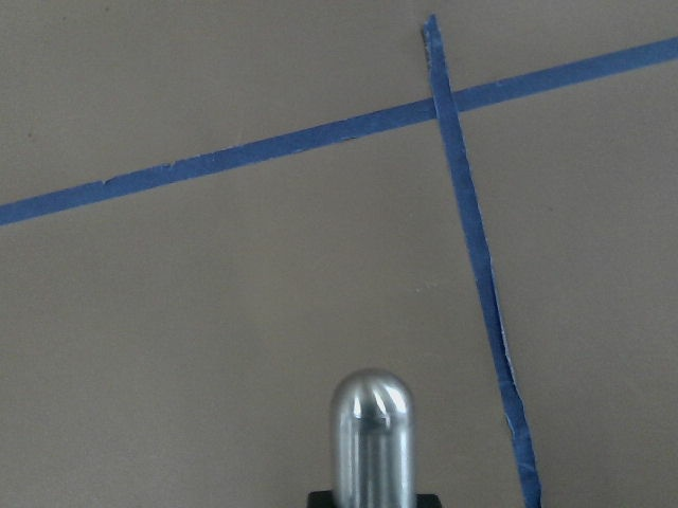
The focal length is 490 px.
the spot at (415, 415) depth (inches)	10
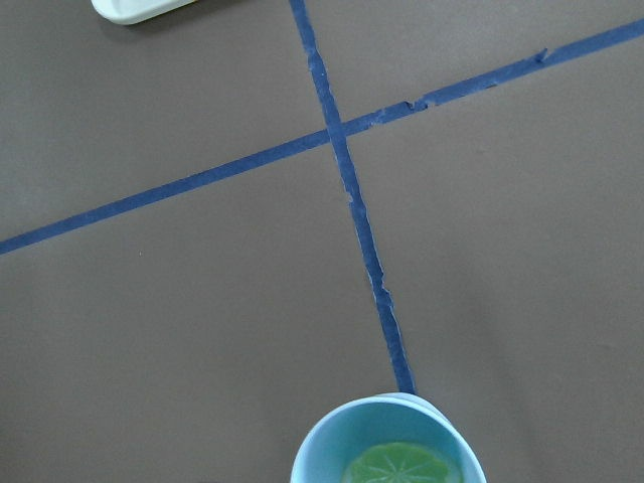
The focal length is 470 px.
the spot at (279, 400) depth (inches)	11
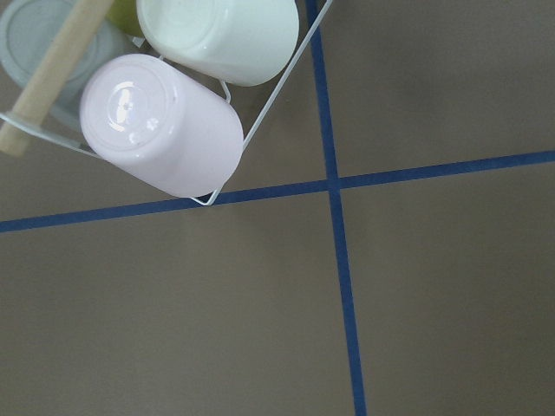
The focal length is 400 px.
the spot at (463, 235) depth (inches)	14
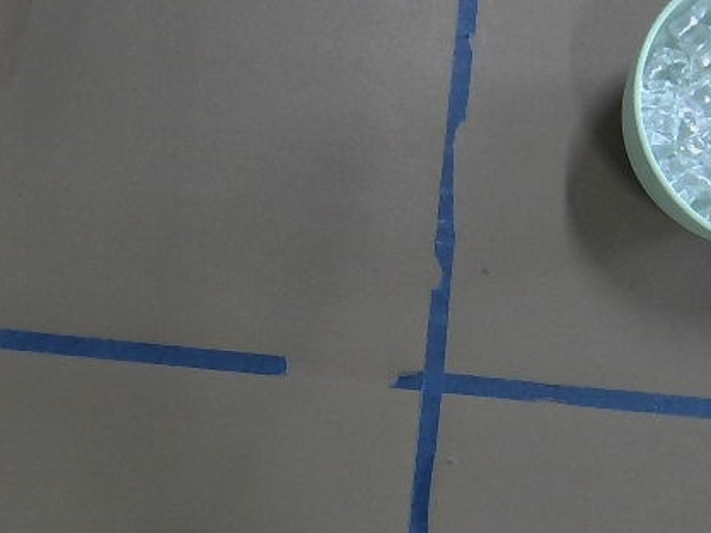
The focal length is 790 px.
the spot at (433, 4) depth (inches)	16
